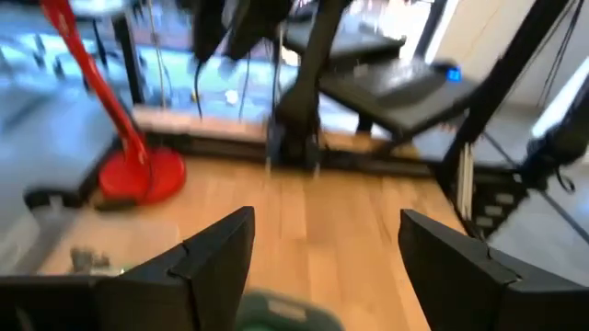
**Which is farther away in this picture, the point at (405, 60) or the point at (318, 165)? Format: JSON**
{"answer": "point at (405, 60)"}

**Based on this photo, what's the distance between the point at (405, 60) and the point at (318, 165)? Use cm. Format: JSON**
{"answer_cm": 70.1}

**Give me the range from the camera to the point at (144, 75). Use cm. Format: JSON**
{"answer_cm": 264.7}

